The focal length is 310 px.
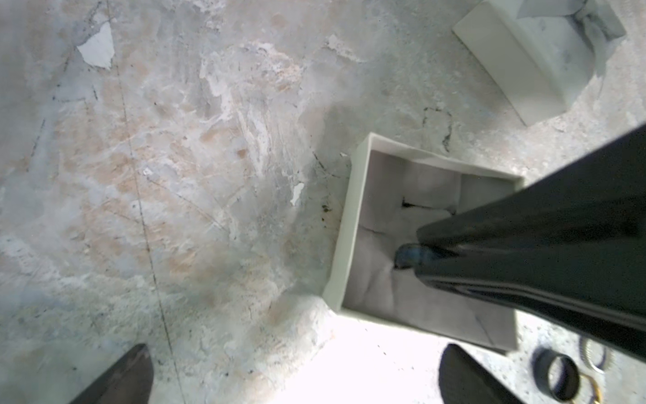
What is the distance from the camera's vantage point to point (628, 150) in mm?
85

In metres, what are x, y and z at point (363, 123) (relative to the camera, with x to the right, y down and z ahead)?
(0.021, -0.040, 0.166)

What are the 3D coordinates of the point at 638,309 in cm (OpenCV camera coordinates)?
(6.9, 2.2, 7.6)

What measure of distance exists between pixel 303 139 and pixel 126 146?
0.083 m

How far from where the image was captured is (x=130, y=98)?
132 millimetres

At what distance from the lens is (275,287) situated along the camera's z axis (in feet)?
0.476

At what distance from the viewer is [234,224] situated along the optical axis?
0.464ft

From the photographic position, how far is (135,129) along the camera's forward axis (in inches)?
5.17

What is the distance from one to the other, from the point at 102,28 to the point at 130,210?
3.22 inches

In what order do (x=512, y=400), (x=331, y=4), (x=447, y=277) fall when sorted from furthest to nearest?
(x=331, y=4)
(x=447, y=277)
(x=512, y=400)

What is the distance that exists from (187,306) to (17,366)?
65 mm

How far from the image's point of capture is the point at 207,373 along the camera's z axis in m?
0.133

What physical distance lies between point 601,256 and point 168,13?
185 mm

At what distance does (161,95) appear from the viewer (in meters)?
0.136

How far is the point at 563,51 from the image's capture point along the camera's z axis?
177 millimetres

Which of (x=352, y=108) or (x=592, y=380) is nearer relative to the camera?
(x=352, y=108)

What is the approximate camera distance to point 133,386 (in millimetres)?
81

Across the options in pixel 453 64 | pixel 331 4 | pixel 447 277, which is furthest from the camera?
pixel 453 64

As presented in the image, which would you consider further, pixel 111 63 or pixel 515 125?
pixel 515 125

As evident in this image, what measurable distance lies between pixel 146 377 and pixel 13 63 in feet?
0.450

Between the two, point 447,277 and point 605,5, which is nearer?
point 447,277

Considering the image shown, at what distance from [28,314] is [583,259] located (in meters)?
0.189

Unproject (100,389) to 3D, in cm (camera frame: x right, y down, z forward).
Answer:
(-5.4, 4.2, 7.2)
